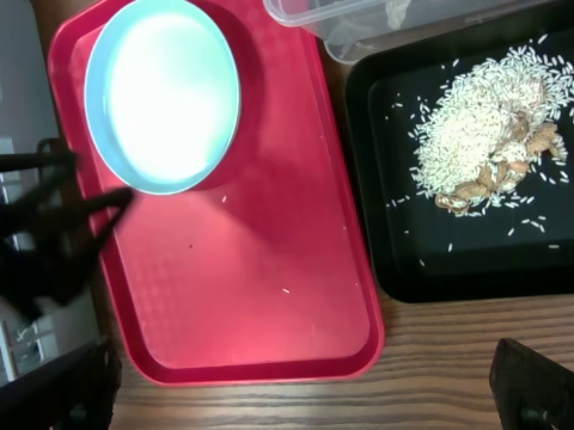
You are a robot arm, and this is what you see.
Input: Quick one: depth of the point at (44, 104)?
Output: 17.8 inches.
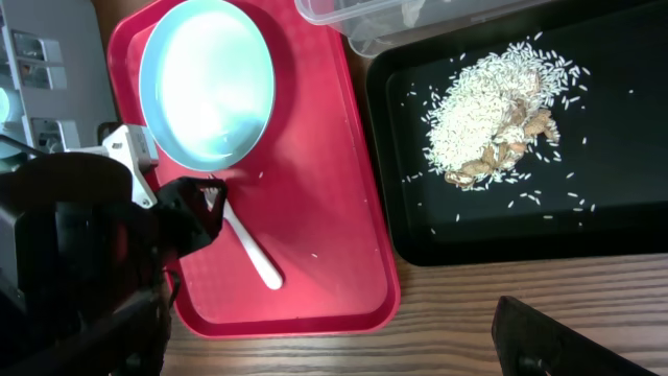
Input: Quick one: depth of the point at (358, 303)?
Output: 14.2 inches.
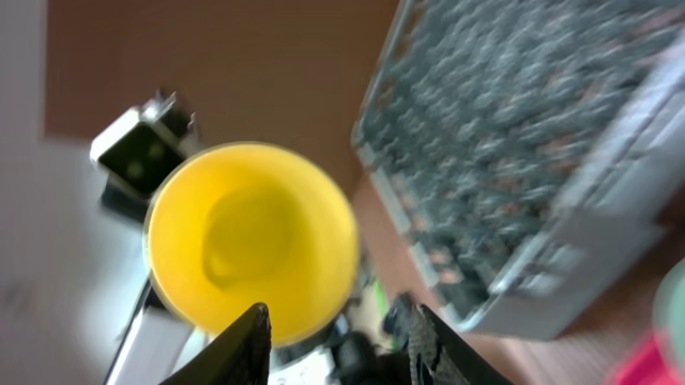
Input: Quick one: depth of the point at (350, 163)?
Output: 36.4 inches.
